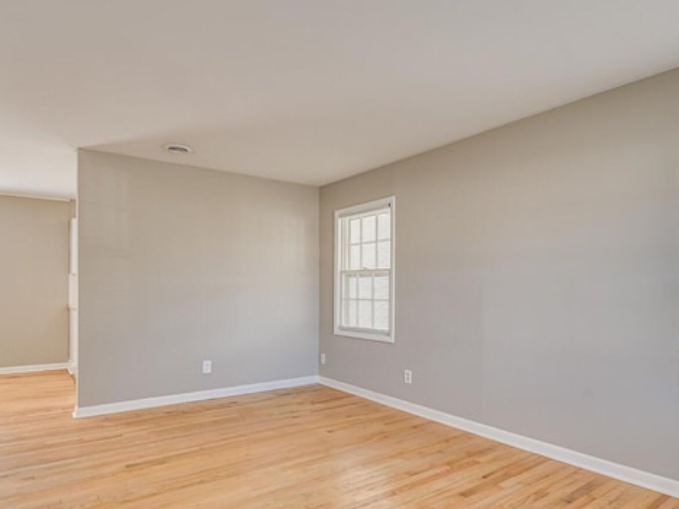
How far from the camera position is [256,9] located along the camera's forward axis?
2044 millimetres

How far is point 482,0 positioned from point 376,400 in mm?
3696

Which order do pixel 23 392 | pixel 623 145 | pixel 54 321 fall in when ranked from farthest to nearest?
1. pixel 54 321
2. pixel 23 392
3. pixel 623 145

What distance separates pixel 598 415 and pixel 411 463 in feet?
4.07

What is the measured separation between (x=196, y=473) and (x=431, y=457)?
1610 mm

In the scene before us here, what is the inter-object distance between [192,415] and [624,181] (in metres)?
3.87

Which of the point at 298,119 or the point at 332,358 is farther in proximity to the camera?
the point at 332,358

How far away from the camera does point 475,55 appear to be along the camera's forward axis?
2.54m

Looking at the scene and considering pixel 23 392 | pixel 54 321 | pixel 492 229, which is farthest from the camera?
pixel 54 321

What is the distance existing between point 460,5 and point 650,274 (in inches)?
76.7

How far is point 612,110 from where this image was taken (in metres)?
3.02

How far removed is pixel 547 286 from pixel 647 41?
158cm

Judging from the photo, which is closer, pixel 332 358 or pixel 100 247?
pixel 100 247

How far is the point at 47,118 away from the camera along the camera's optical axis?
3.22 m

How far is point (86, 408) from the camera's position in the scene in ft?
12.7

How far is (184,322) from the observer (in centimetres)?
454

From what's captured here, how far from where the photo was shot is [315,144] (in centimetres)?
401

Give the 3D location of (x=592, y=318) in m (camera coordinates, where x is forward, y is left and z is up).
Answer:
(3.05, -1.65, -0.42)

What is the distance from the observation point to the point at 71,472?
2.73 m

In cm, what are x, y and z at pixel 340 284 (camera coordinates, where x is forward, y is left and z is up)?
(532, 1, -37)

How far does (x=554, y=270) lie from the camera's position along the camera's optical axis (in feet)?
10.7

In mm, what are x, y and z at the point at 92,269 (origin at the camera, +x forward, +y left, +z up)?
(4003, 2332, -138)

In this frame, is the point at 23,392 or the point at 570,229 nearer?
the point at 570,229
